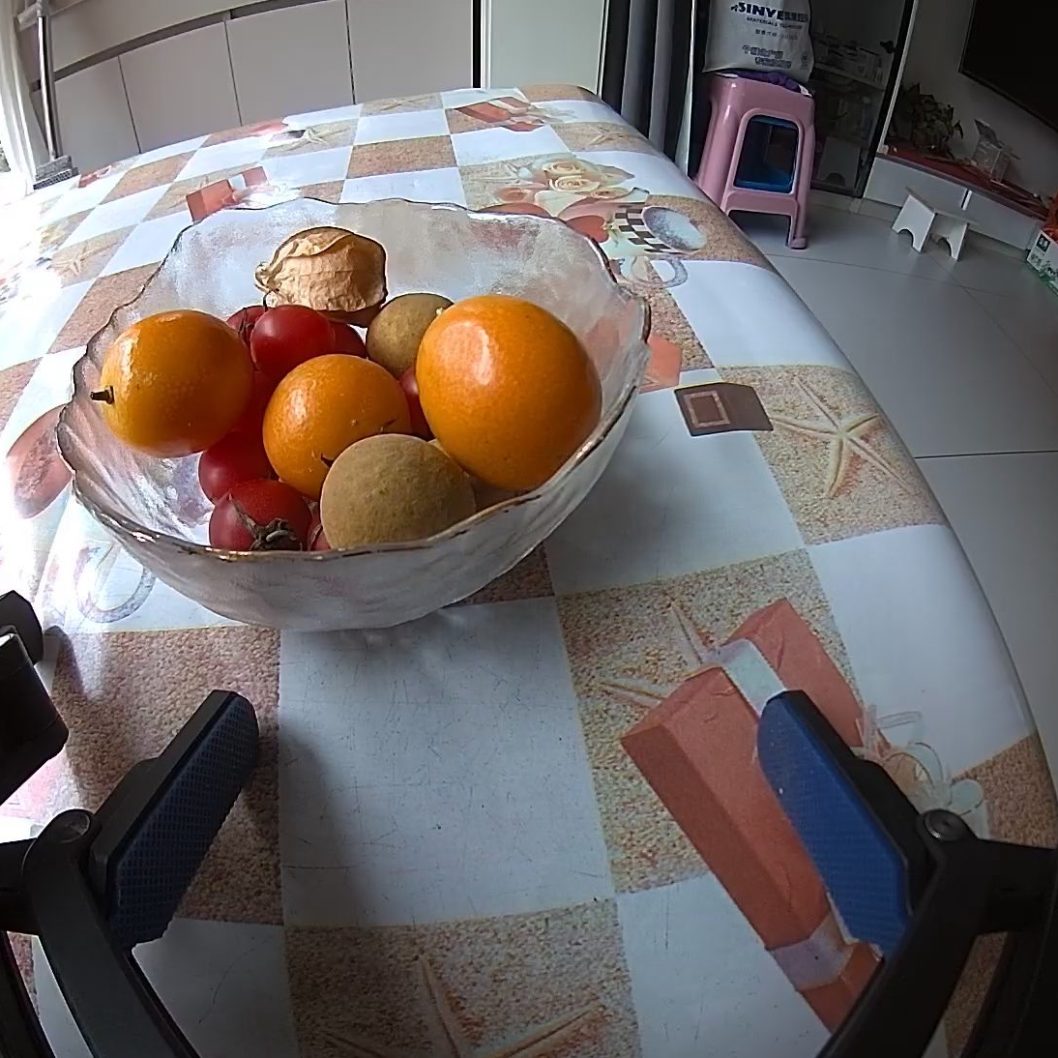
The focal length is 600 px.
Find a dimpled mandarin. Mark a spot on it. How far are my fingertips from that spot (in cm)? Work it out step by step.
Where the fingertips would meet: pixel (510, 694), depth ≈ 12.9 cm
Dimpled mandarin: pixel (507, 382), depth ≈ 9.6 cm
Ahead = object depth − fingertip depth = 9.6 − 12.9 = -3.3 cm
Right of the fingertips ≈ -0.1 cm
Down from the fingertips ≈ -6.1 cm
Distance = √(ahead² + right² + down²) = √((-3.3)² + (-0.1)² + (-6.1)²) = 6.9 cm
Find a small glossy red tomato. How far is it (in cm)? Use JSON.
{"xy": [259, 513], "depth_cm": 11.3}
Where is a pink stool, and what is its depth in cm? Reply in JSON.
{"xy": [738, 98], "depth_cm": 106.6}
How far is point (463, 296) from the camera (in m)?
0.151
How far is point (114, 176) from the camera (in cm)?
32.9
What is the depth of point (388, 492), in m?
0.095
